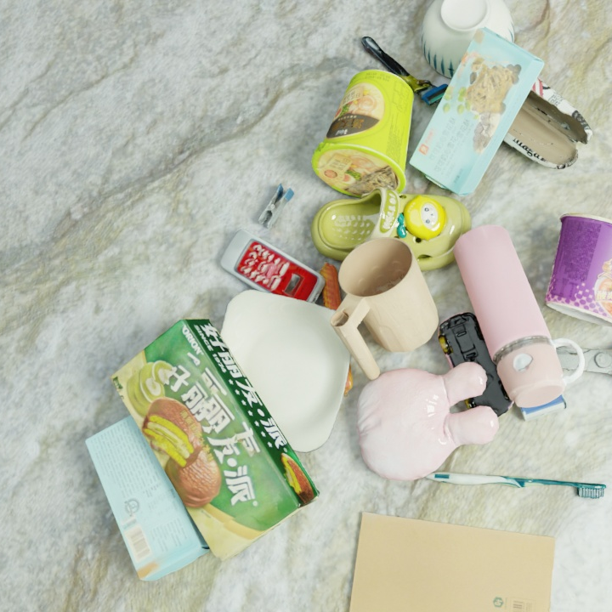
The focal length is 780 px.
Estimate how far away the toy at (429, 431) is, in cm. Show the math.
Edge pixels: (356, 421), (498, 421)
Real size ≈ 15.2 cm
Size in the image = 498 − 356 = 142 px
Distance = focal length × real size / size in the image = 780 × 15.2 / 142 = 83.5 cm
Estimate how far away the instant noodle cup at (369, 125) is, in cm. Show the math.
Edge pixels: (361, 71), (361, 196)
Real size ≈ 14.8 cm
Size in the image = 196 − 71 = 125 px
Distance = focal length × real size / size in the image = 780 × 14.8 / 125 = 92.4 cm
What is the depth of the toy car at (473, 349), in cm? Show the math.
Edge pixels: (457, 314), (499, 415)
Real size ≈ 12.1 cm
Size in the image = √((499 − 457)² + (415 − 314)²) = 109 px
Distance = focal length × real size / size in the image = 780 × 12.1 / 109 = 86.6 cm
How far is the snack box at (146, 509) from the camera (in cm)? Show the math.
Edge pixels: (100, 431), (177, 569)
Real size ≈ 17.6 cm
Size in the image = √((177 − 100)² + (569 − 431)²) = 158 px
Distance = focal length × real size / size in the image = 780 × 17.6 / 158 = 86.9 cm
